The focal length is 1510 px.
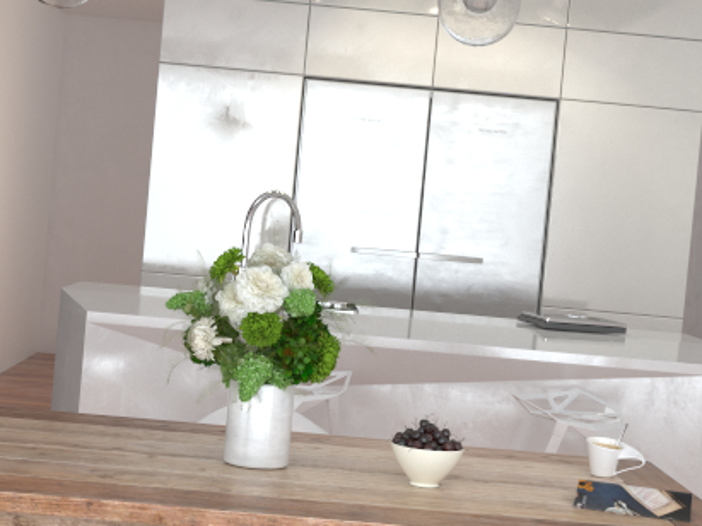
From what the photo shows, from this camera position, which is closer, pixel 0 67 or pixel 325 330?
pixel 325 330

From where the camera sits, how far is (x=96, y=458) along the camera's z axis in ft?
9.63

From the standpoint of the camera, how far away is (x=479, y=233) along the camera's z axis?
21.9 ft

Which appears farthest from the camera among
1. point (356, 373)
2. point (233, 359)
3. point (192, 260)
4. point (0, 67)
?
point (0, 67)

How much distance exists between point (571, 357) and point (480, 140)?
2075 mm

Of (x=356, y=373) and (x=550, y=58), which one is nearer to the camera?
(x=356, y=373)

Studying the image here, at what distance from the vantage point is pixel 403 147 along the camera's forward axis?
665cm

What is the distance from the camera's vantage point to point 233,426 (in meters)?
2.99

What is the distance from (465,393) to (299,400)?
639mm

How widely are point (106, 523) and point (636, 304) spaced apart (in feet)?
14.6

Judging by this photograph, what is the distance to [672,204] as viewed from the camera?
6.69 m

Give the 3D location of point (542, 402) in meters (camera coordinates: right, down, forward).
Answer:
(0.61, 0.44, 4.81)

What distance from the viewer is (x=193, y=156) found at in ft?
21.7

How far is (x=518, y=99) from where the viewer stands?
6.66 meters

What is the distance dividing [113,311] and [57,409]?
0.54 meters

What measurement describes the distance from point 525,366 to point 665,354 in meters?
0.50

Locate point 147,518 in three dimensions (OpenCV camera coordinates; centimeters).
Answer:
(-34, 43, 255)

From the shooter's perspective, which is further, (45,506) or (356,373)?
(356,373)

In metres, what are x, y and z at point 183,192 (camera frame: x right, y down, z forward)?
(-0.73, -0.31, 6.61)

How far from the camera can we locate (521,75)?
6.65 m

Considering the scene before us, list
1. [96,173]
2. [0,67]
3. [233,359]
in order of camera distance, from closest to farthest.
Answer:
[233,359]
[0,67]
[96,173]

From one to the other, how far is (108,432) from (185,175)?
3.45 m

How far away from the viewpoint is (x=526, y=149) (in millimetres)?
6671
